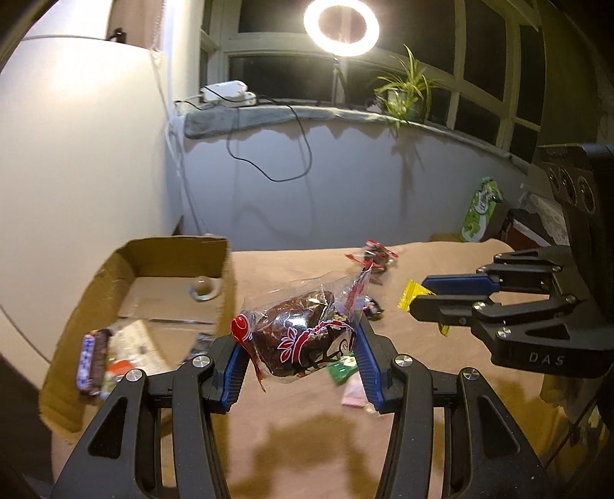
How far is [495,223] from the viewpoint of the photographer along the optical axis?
76.0 cm

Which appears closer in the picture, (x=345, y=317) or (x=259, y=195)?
(x=345, y=317)

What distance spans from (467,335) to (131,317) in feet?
1.389

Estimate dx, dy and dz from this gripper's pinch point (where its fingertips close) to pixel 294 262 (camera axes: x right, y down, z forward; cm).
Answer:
(-1.2, -2.3, 20.2)

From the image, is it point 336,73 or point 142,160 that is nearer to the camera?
point 142,160

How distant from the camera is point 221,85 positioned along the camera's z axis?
0.502 metres

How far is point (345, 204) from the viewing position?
0.772 metres

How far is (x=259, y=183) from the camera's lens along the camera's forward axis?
2.257ft

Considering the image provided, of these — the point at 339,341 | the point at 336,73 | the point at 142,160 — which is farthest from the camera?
the point at 336,73

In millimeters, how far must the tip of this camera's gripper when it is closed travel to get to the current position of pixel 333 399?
114

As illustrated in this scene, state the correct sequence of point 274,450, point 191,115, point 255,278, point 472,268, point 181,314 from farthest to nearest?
point 191,115 → point 472,268 → point 255,278 → point 181,314 → point 274,450

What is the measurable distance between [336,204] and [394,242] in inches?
12.36

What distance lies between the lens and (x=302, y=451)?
143 mm

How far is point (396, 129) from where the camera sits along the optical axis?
56.5cm

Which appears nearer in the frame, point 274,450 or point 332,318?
point 332,318

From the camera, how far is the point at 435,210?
83.4cm

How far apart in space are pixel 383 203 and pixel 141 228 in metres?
0.745

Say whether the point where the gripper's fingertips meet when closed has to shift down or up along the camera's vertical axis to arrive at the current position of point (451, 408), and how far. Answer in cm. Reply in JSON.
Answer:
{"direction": "down", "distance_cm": 2.0}

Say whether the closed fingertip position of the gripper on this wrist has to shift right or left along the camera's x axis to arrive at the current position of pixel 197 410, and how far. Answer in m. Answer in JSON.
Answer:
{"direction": "left", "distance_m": 0.030}

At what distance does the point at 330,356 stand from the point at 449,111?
6.328 ft

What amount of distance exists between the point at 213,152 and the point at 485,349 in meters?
0.749

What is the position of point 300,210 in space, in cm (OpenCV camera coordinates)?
(-0.9, -14.3, 76.5)

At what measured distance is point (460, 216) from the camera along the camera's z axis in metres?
0.859

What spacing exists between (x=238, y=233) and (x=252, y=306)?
0.718 meters

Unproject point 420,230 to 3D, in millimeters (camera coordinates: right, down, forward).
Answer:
(484, -101, 884)

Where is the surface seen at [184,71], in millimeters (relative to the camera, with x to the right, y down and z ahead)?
(-378, -583, 510)

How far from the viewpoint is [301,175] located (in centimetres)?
68.9
